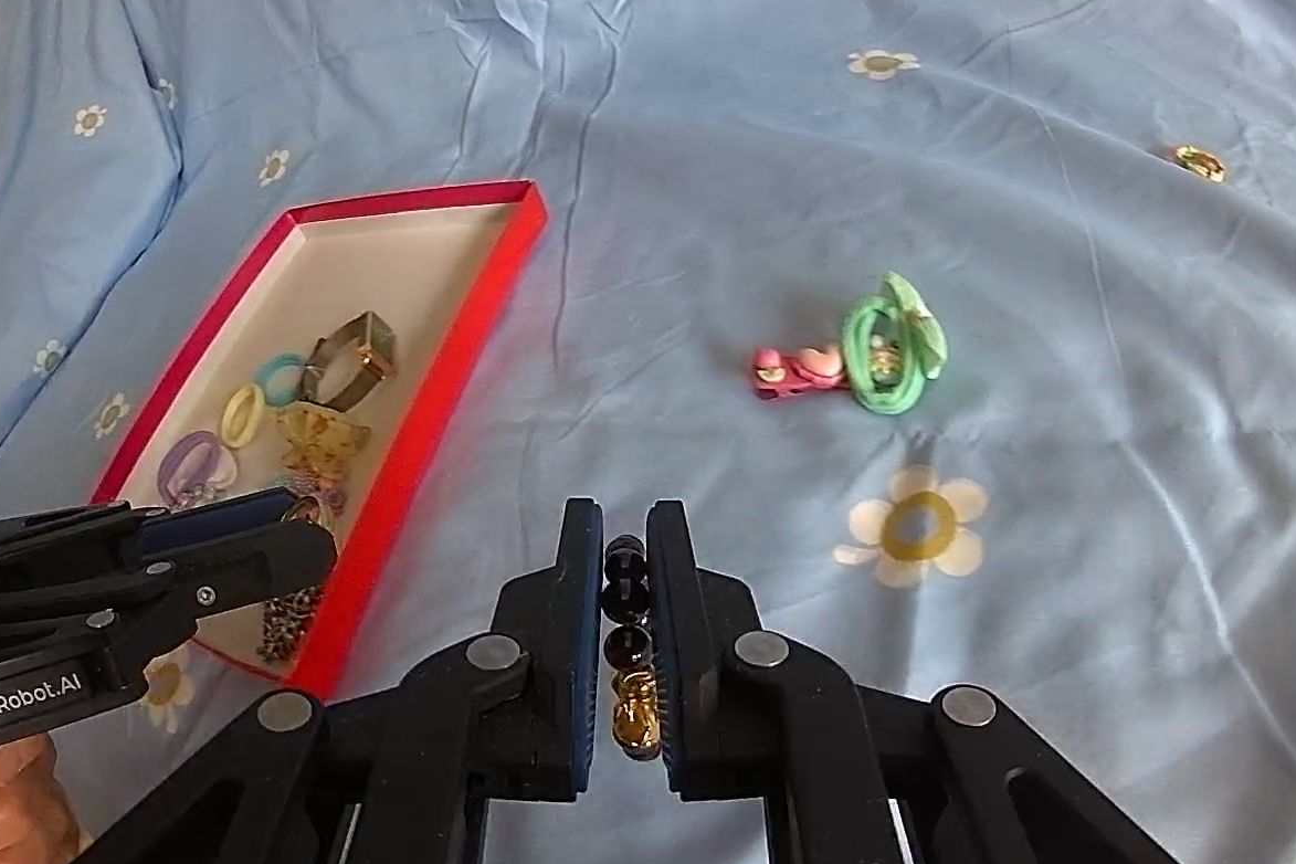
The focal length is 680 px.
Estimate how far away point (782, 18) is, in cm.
44.3
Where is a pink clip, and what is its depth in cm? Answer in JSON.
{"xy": [813, 369], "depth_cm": 24.5}
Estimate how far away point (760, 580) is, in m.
0.201
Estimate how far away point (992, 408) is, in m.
0.216
